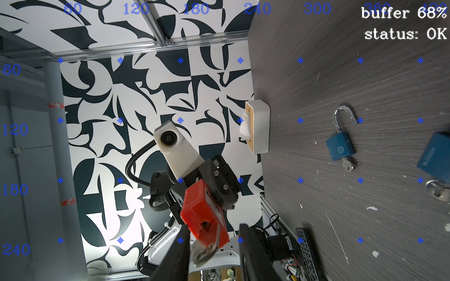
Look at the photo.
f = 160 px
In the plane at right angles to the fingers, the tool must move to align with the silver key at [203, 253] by 0.6 centimetres to the left and 2.1 centimetres down.
